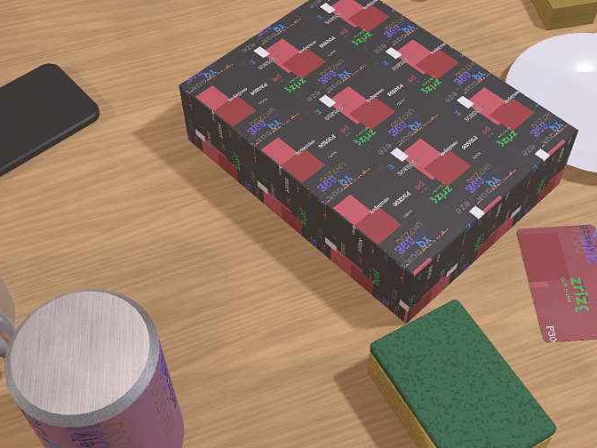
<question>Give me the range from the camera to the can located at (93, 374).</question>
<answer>42.4 cm</answer>
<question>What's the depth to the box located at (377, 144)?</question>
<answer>57.3 cm</answer>
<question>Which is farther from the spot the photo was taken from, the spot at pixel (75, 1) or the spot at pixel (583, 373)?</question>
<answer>The spot at pixel (75, 1)</answer>
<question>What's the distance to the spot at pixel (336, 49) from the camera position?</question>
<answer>62.3 cm</answer>
